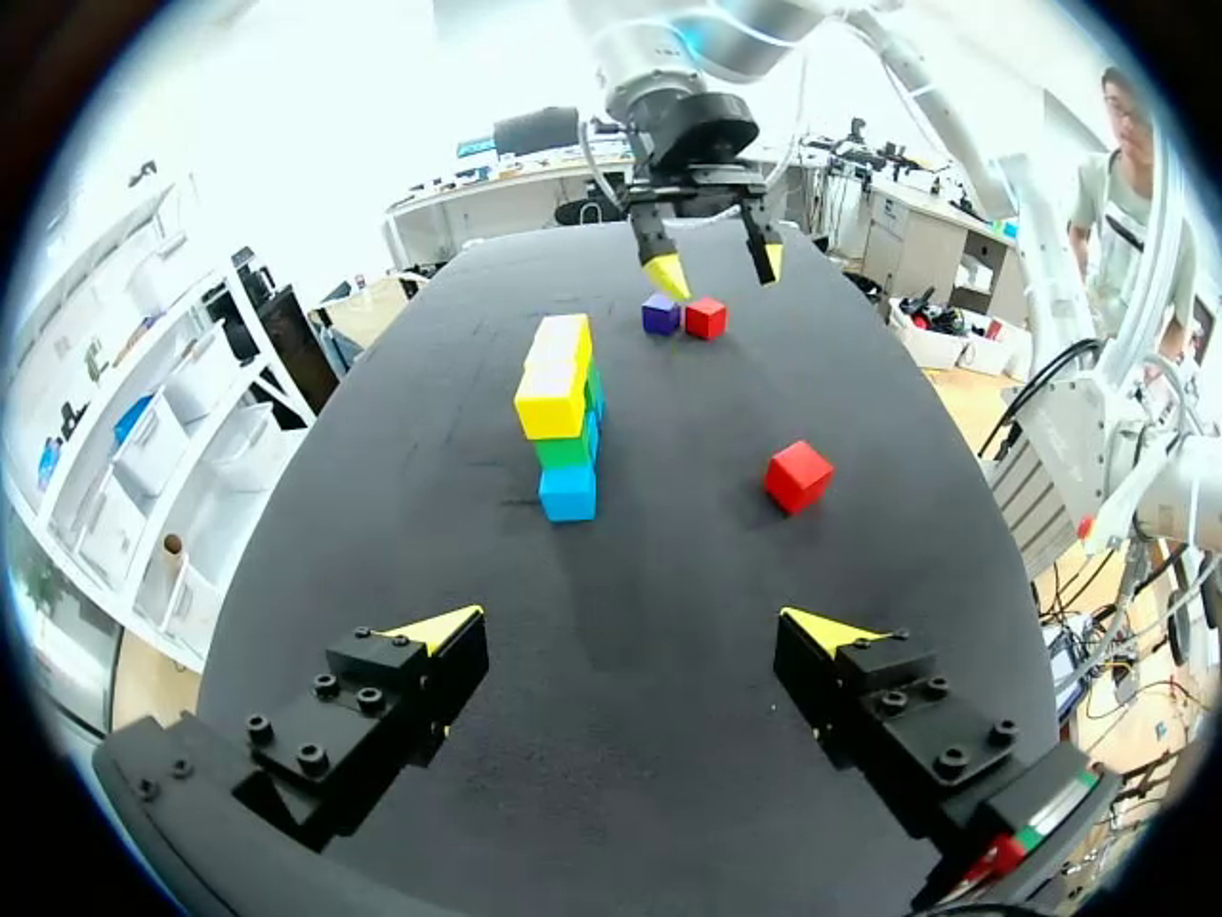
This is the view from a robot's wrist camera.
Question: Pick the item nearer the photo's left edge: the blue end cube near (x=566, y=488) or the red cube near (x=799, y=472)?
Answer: the blue end cube

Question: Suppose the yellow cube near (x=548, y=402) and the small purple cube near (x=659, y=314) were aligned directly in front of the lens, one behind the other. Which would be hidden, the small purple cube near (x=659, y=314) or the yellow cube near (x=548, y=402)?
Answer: the small purple cube

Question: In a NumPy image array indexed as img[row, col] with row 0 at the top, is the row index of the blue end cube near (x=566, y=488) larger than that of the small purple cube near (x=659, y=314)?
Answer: yes

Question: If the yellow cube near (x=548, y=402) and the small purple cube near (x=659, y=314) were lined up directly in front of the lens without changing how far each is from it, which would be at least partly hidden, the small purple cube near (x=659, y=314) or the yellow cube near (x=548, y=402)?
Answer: the small purple cube

